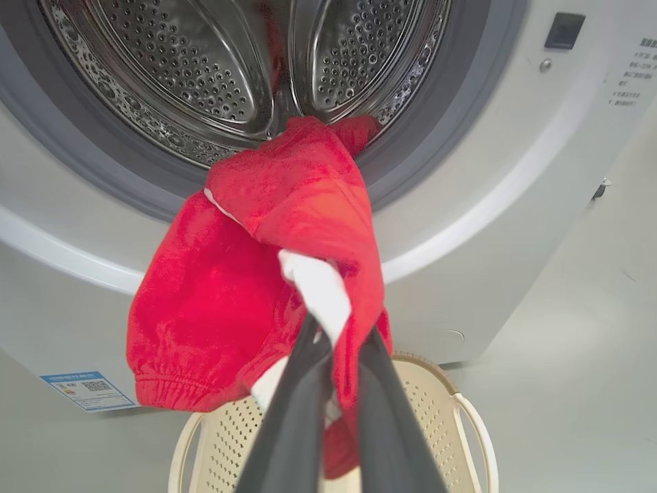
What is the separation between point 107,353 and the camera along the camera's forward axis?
1.122 ft

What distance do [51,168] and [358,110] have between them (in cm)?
23.9

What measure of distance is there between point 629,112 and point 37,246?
0.47 metres

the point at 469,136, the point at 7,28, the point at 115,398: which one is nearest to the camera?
the point at 7,28

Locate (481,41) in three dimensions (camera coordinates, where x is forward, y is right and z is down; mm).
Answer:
(205, 95, -127)

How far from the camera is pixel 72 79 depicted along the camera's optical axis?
0.21 metres

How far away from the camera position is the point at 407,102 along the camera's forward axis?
0.854 feet

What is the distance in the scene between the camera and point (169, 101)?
0.28 meters

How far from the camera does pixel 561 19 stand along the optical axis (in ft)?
0.66

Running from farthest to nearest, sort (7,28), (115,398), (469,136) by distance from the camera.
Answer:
(115,398) → (469,136) → (7,28)

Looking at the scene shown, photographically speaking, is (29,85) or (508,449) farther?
(508,449)

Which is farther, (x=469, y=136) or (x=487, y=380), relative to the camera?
(x=487, y=380)

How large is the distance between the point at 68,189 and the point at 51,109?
5.9 centimetres

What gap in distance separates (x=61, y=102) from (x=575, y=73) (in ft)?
1.12

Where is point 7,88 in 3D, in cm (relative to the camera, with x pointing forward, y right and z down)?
(19.8, -19.4, -9.6)

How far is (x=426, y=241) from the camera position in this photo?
1.033 ft

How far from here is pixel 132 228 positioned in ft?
0.91

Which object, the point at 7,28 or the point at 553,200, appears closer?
the point at 7,28

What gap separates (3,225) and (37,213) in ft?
0.09

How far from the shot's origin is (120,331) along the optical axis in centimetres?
32.6

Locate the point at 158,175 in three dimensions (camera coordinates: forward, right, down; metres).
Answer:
(0.259, -0.131, -0.055)

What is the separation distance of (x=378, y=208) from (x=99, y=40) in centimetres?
24.5

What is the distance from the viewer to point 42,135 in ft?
0.71
